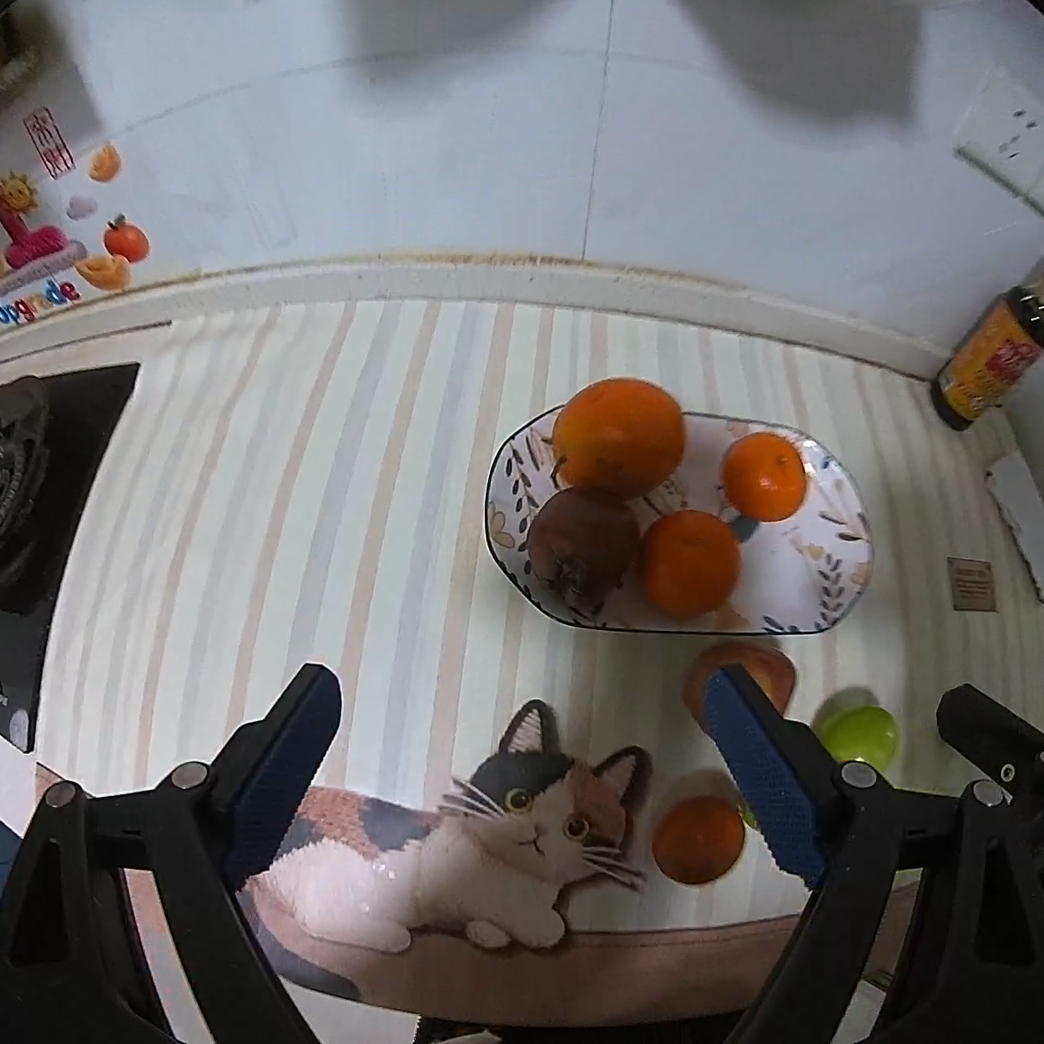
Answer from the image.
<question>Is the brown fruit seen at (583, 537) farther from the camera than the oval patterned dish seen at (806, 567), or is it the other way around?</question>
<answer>The oval patterned dish</answer>
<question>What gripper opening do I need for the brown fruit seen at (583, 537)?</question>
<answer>Around 5.7 cm</answer>
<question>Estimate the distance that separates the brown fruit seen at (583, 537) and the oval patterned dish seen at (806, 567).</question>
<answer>Around 18.1 cm</answer>
